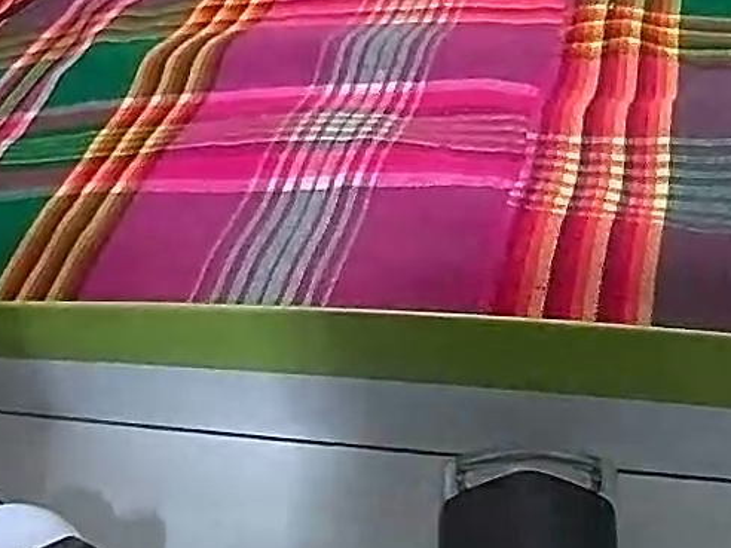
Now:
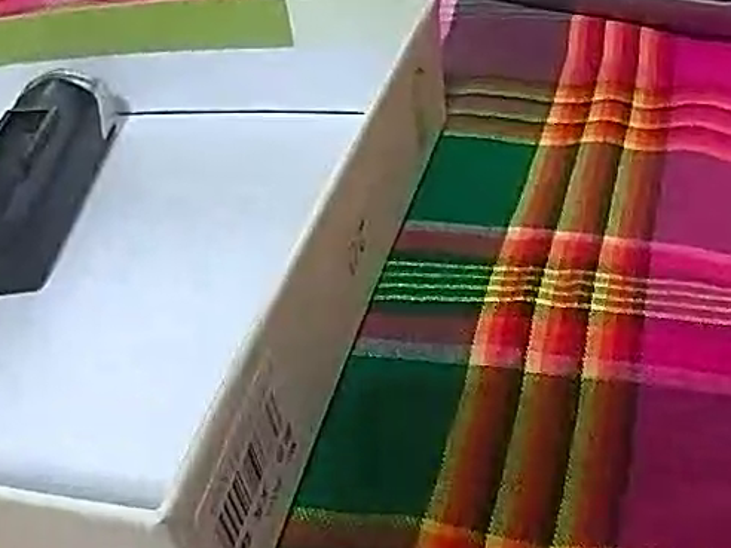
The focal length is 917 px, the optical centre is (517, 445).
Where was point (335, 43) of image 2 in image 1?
out of view
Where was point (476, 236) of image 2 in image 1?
out of view
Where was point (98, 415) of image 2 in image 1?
out of view
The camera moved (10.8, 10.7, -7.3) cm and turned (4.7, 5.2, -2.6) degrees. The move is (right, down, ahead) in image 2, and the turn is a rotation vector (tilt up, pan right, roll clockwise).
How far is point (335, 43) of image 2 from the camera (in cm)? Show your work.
Match in image 1: out of view, so can't triangulate
Estimated depth ≈ 20.1 cm
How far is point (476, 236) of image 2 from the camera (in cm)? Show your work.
Match in image 1: out of view, so can't triangulate
Estimated depth ≈ 18.8 cm
